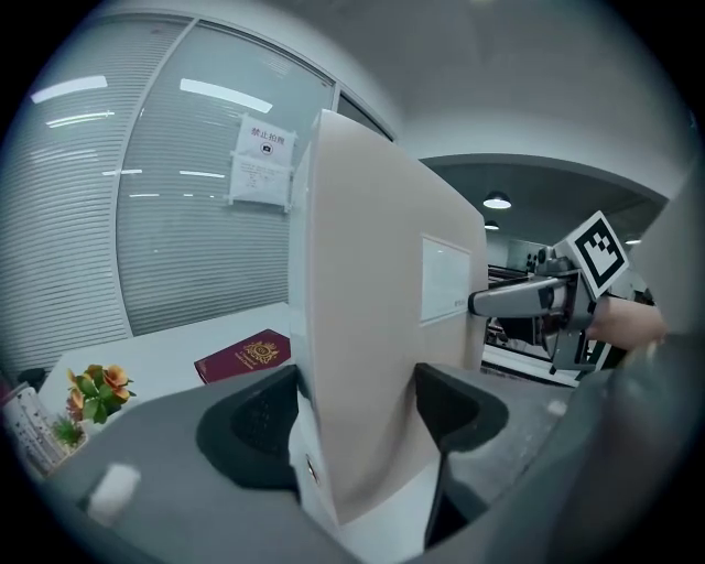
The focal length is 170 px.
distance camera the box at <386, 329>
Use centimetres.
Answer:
7.9 cm or so.
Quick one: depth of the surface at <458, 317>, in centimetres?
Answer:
Its depth is about 11.4 cm.
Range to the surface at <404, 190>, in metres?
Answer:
I'd estimate 0.082 m.
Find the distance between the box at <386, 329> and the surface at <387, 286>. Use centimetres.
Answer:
I'd say 2.1 cm.
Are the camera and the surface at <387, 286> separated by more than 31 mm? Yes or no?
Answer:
Yes.
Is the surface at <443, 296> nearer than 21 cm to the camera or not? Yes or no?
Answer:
Yes.
